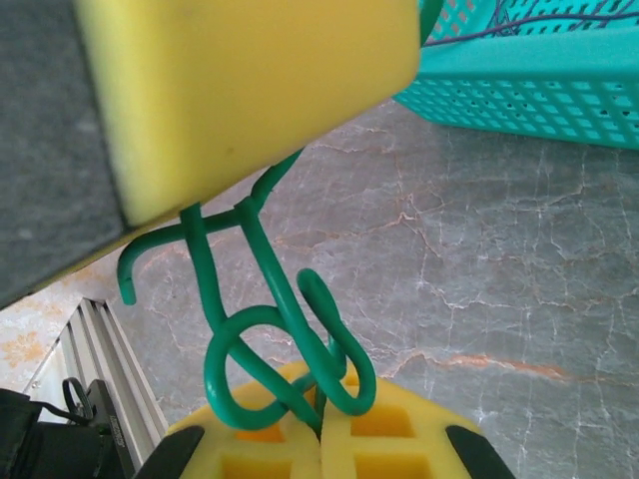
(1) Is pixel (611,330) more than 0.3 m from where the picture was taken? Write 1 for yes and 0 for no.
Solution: 0
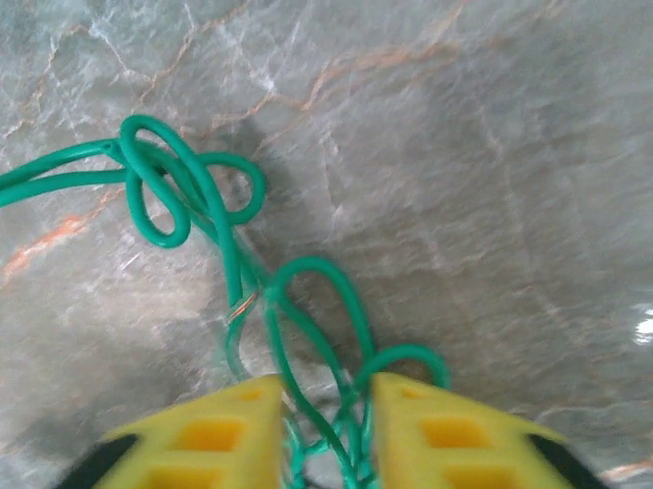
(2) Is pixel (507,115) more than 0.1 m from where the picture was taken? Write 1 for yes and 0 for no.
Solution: 0
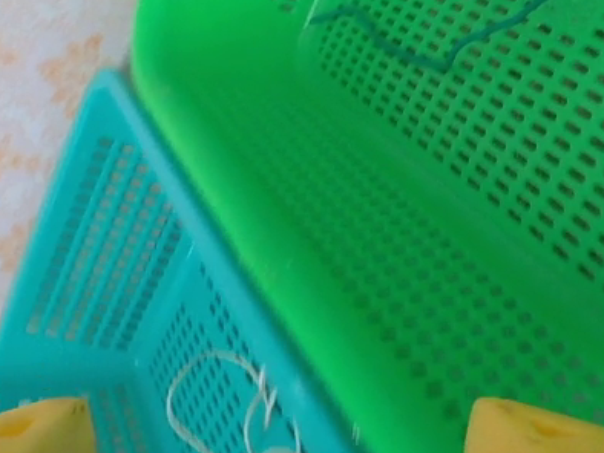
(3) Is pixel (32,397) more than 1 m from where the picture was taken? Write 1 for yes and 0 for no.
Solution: 0
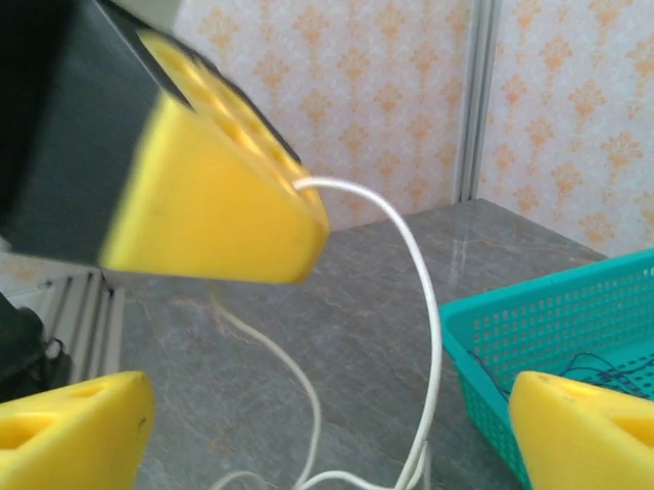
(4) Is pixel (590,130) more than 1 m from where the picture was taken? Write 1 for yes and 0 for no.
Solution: 0
